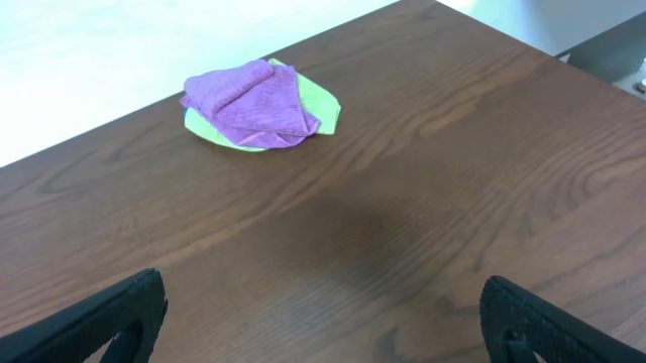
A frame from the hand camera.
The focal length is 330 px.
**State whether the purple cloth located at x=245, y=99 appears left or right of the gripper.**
left

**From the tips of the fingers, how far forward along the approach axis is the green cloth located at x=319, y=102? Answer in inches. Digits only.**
16.4

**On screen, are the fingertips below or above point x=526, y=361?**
Above

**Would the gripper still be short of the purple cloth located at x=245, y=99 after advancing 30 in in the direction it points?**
No

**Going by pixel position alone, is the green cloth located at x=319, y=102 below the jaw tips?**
No

